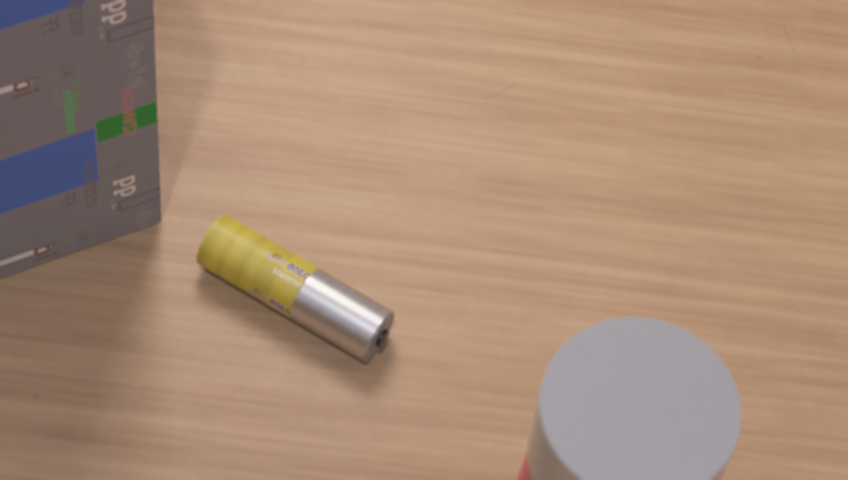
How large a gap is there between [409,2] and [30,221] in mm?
128

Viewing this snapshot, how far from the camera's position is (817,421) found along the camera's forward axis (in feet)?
2.101

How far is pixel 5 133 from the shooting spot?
588mm

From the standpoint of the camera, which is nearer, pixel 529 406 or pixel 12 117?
pixel 12 117

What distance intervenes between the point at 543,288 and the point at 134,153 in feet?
0.362

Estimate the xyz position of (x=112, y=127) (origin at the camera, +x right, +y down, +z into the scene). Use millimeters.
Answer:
(-73, -26, 606)

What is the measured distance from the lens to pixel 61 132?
598mm

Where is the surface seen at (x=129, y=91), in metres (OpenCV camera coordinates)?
(-0.068, -0.034, 0.596)

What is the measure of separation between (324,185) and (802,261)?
12.4 centimetres

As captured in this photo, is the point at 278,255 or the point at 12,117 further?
the point at 278,255

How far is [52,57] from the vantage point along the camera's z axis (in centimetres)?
57.1

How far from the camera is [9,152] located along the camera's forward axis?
0.596 meters

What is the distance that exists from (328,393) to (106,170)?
0.253ft

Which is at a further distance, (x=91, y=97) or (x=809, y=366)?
(x=809, y=366)

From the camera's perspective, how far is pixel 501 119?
26.67 inches

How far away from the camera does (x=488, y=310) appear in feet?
2.130

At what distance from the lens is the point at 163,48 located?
2.234 ft

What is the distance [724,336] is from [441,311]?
7.2cm

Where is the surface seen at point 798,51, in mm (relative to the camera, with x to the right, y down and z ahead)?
(101, -51, 695)

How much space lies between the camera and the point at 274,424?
2.065ft

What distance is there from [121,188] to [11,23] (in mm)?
87
